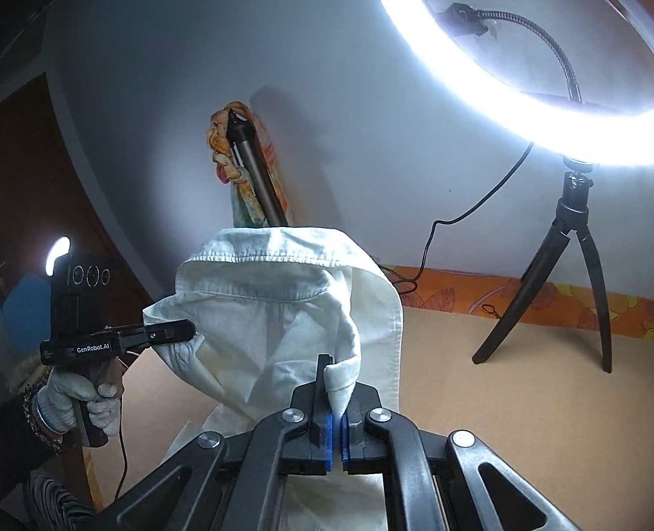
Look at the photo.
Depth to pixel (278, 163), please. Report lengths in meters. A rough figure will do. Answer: The depth is 0.42 m.
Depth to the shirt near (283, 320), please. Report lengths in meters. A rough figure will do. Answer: The depth is 0.15 m.
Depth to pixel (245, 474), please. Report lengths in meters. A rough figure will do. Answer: The depth is 0.05 m.
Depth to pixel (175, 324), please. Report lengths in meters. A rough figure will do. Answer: The depth is 0.19 m.
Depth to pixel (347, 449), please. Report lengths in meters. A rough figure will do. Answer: The depth is 0.07 m.
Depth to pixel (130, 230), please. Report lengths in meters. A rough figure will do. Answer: The depth is 1.23 m.
